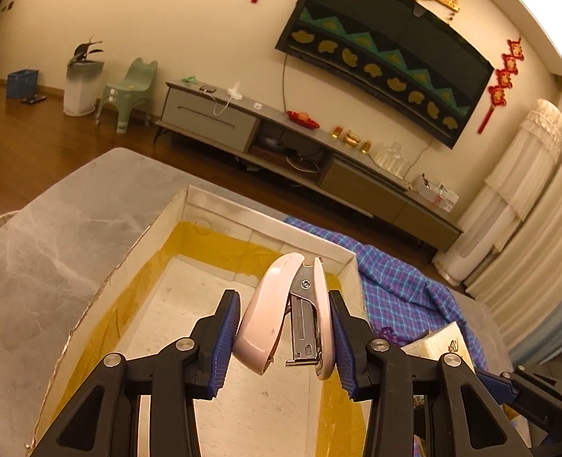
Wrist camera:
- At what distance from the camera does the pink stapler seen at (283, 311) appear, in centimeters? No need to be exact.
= 10
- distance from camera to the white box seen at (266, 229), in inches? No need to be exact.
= 11
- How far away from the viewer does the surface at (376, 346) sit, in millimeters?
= 75
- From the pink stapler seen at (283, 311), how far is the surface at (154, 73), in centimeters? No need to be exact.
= 195
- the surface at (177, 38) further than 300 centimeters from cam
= nope
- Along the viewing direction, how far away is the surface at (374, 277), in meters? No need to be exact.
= 0.48
